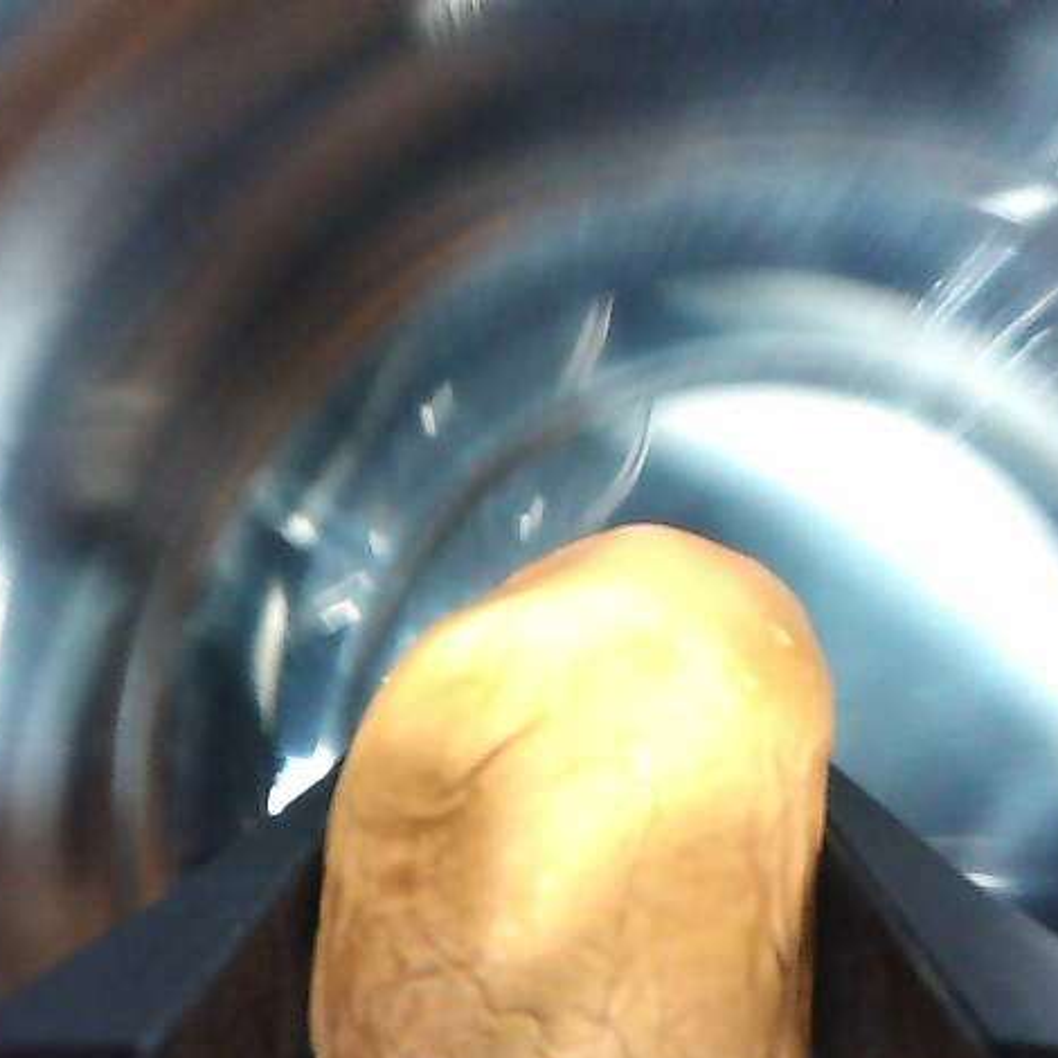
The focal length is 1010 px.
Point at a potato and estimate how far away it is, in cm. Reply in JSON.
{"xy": [575, 831], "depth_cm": 8.4}
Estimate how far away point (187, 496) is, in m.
0.146
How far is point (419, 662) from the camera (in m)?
0.097
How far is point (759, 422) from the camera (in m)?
0.170
